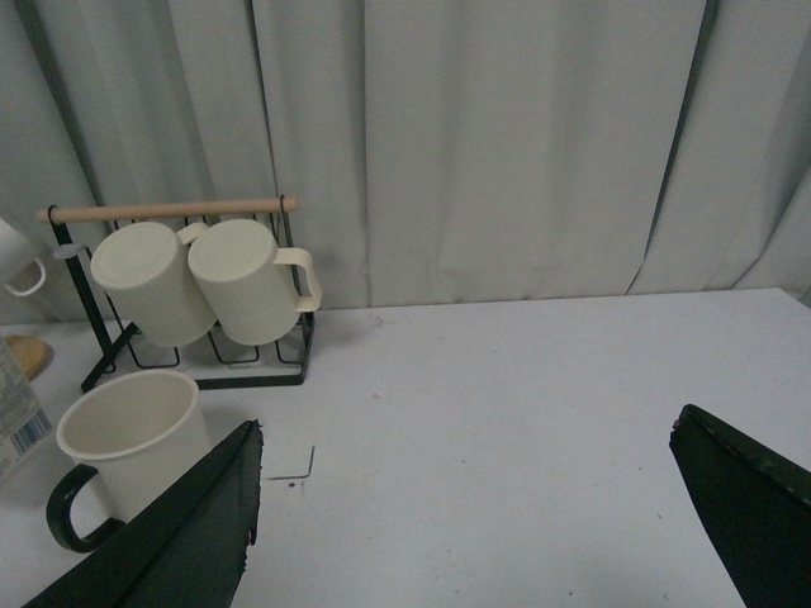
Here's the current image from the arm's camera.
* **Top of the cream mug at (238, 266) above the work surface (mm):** 167
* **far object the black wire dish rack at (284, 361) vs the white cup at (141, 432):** black wire dish rack
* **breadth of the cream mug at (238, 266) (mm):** 93
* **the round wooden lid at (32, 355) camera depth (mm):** 552
